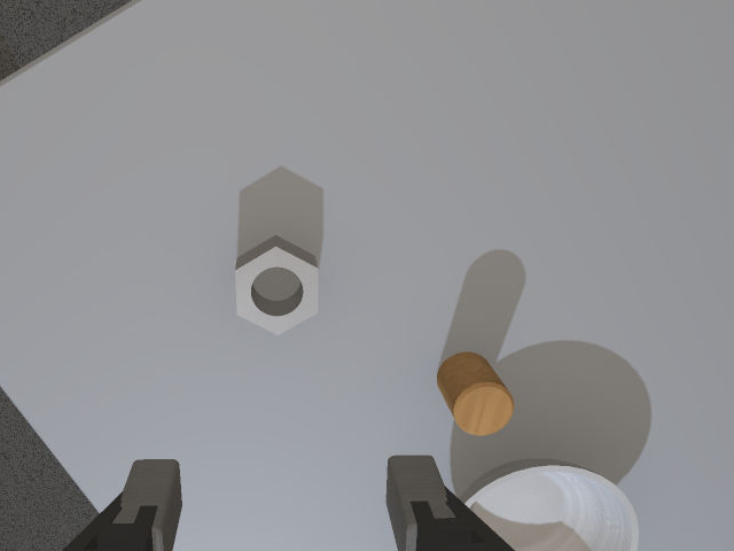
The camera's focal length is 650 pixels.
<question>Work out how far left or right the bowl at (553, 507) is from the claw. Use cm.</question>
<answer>12.8 centimetres right.</answer>
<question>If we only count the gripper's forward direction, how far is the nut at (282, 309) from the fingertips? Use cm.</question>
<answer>12.1 centimetres.</answer>
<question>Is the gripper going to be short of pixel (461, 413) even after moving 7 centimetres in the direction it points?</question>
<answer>Yes.</answer>
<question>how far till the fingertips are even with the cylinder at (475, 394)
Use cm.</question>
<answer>10.3 centimetres.</answer>
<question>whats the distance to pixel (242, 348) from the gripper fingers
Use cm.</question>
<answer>13.5 centimetres.</answer>
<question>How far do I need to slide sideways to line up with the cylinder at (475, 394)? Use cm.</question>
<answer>7.6 centimetres right.</answer>
